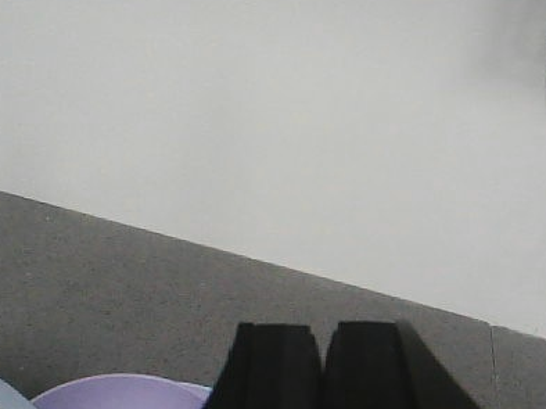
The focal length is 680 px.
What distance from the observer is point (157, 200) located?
80.1cm

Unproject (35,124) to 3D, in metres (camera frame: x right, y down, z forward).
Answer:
(-0.269, -0.092, 0.812)

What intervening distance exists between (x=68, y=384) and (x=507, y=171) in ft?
1.503

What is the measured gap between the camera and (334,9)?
0.683 m

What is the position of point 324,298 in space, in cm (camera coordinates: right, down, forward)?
(5.6, 10.0, 72.8)

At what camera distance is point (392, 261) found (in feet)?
2.449

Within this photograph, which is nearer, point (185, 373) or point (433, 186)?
point (185, 373)

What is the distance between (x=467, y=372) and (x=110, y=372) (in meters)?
0.321

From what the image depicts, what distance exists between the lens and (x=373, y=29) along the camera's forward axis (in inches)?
26.73

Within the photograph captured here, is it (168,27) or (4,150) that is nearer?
(168,27)

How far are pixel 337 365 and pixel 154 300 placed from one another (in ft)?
1.950

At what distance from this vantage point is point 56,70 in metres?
0.784

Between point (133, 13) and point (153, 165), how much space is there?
166 mm

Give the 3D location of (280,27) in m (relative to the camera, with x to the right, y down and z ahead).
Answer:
(0.008, -0.181, 0.702)

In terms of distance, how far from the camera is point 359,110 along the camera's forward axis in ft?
2.315

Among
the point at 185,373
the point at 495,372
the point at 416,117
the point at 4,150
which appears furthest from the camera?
the point at 4,150

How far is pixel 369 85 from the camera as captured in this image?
0.695 meters

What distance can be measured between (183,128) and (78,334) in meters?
0.259

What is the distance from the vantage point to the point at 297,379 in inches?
3.84

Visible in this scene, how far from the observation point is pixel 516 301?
723 millimetres

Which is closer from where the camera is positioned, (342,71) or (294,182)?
(342,71)

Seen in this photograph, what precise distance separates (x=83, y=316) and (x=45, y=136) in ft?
0.888

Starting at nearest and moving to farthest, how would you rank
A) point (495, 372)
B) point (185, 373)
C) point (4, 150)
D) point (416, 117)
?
point (185, 373), point (495, 372), point (416, 117), point (4, 150)
